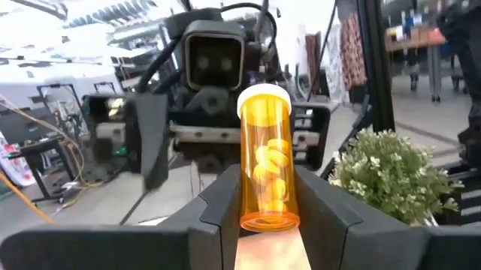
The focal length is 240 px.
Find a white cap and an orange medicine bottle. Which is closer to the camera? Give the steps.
White cap: at (264, 88), depth: about 11.2 cm
Orange medicine bottle: at (269, 209), depth: about 8.5 cm
Comparison: 8.5 < 11.2
Closer to the camera: orange medicine bottle
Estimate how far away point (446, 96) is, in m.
3.873
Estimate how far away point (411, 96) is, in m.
4.395
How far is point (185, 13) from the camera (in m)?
0.235
